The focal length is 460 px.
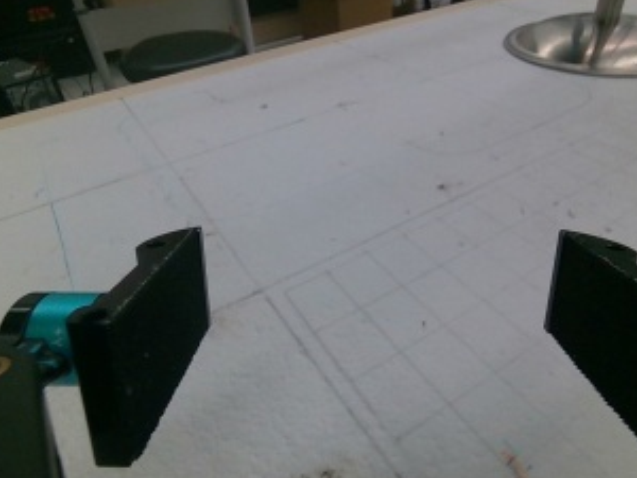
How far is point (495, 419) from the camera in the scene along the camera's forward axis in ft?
0.443

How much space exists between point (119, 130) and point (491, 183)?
245mm

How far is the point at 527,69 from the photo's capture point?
0.350m

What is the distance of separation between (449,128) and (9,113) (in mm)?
1518

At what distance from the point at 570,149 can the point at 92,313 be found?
0.259 meters

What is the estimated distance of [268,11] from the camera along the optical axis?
7.705ft

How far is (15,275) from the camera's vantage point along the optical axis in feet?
0.677

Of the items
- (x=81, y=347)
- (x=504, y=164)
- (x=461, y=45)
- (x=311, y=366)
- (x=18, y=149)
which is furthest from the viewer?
(x=461, y=45)

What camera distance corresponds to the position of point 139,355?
0.075m

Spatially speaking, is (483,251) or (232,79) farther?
(232,79)

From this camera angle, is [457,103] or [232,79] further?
[232,79]

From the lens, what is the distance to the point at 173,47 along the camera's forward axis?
3.790 ft

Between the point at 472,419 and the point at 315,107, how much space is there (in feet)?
0.797

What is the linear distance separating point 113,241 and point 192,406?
105 mm

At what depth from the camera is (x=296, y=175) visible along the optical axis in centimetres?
25.3

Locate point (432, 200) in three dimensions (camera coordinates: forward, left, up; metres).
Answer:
(0.224, -0.056, 0.019)

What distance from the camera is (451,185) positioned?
232 millimetres

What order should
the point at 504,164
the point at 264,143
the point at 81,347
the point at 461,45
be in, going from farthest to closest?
the point at 461,45 → the point at 264,143 → the point at 504,164 → the point at 81,347

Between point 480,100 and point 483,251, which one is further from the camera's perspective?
point 480,100

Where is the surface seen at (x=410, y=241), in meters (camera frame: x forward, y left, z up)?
(0.202, -0.041, -0.001)

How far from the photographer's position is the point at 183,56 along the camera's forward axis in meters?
1.096

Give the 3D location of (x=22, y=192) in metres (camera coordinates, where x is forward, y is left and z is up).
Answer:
(0.264, 0.167, 0.026)

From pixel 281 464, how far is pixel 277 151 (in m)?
0.186
